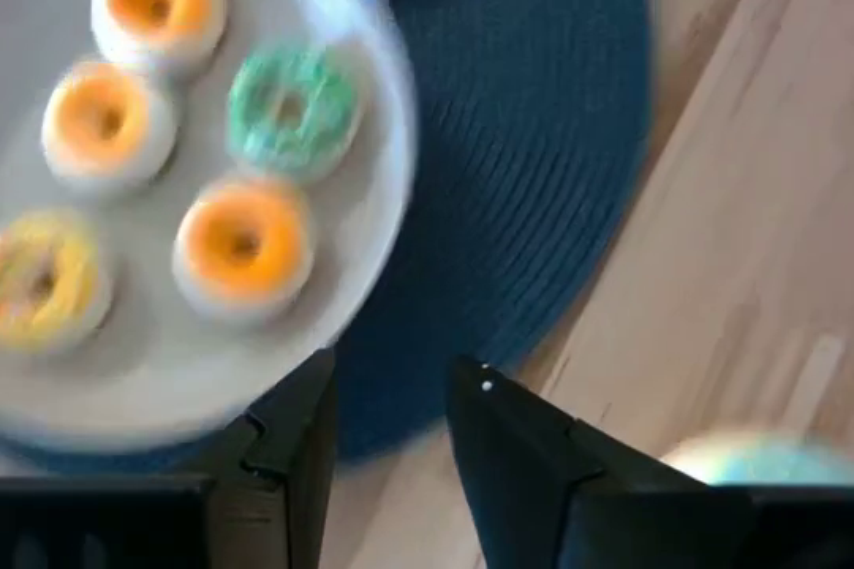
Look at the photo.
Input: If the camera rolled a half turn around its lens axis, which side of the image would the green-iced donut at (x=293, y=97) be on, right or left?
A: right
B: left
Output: A
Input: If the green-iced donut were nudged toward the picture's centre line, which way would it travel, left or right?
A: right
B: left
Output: A
